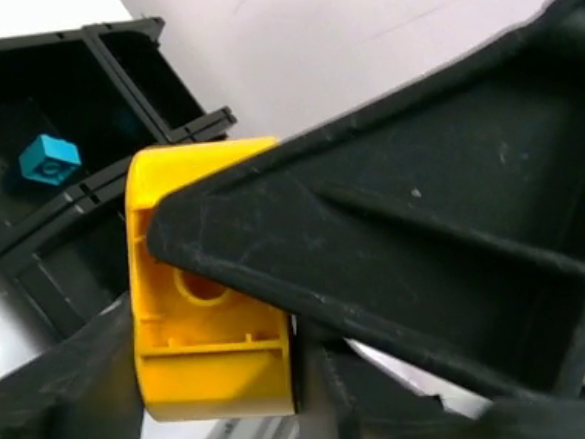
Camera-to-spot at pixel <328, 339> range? 0.113 m.
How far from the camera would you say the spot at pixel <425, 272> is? 0.109 m.
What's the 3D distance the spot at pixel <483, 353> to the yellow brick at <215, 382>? 0.051 m.
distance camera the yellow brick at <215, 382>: 0.120 m.
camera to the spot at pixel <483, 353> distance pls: 0.107 m.
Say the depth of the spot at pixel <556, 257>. 0.100 m.
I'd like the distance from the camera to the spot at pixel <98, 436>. 0.085 m.
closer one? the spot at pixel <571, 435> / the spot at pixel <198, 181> The spot at pixel <571, 435>.
